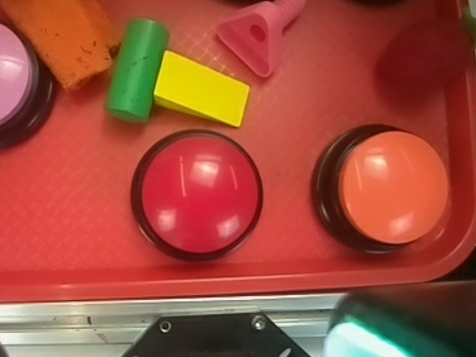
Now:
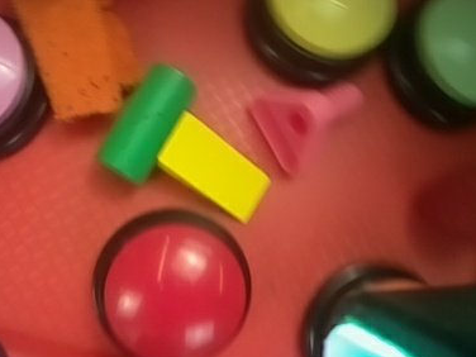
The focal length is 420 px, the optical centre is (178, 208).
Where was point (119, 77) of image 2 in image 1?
[104, 41]
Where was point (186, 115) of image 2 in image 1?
[167, 54]
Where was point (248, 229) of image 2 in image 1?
[244, 131]
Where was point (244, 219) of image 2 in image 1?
[238, 124]
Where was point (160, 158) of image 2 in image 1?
[156, 94]
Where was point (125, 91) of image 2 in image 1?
[112, 51]
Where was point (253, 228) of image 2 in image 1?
[248, 129]
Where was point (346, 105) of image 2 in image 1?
[293, 7]
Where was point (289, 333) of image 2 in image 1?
[303, 208]
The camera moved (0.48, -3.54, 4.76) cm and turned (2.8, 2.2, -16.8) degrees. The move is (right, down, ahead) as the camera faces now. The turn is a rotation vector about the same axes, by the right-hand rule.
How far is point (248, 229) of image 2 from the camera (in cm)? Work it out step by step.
In image 1: (244, 131)
Lens distortion: small
With the camera's turn undone = (244, 131) rotated by (-2.8, -2.2, 16.8) degrees = (244, 172)
Disparity in y = 172 - 229 = -57 px
Pixels from centre = 172 - 208 = -36 px
Depth = (focal length × move down - pixels from centre × move ahead) / disparity = (420 × (-3.54) - (-36) × 4.76) / (-57) = (-1486.8 - (-171.36)) / (-57) = -1315.44 / (-57) = 23.1 cm
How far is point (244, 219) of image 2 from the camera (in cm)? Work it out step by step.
In image 1: (238, 124)
Lens distortion: small
With the camera's turn undone = (238, 124) rotated by (-2.8, -2.2, 16.8) degrees = (240, 164)
Disparity in y = 164 - 219 = -55 px
Pixels from centre = 164 - 208 = -44 px
Depth = (focal length × move down - pixels from centre × move ahead) / disparity = (420 × (-3.54) - (-44) × 4.76) / (-55) = (-1486.8 - (-209.44)) / (-55) = -1277.36 / (-55) = 23.2 cm
